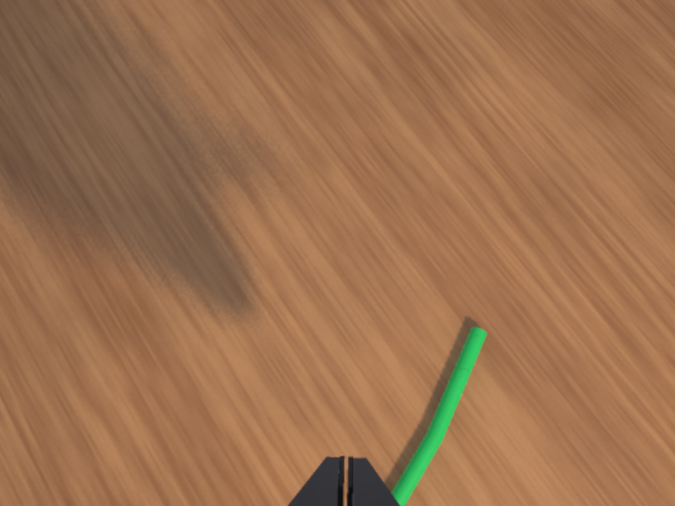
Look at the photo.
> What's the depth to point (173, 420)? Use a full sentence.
As far as I can tell, point (173, 420) is 9.1 in from the camera.
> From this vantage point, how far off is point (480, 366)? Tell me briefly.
From the lens, point (480, 366) is about 9.3 in away.
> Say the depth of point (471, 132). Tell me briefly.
The camera sees point (471, 132) at a depth of 10.7 in.
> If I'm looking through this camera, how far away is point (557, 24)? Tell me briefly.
The camera sees point (557, 24) at a depth of 11.5 in.
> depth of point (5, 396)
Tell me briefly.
Point (5, 396) has a depth from the camera of 9.3 in.
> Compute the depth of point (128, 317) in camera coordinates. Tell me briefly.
Point (128, 317) lies at roughly 9.7 in from the camera.
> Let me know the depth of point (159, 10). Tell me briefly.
The camera sees point (159, 10) at a depth of 11.8 in.
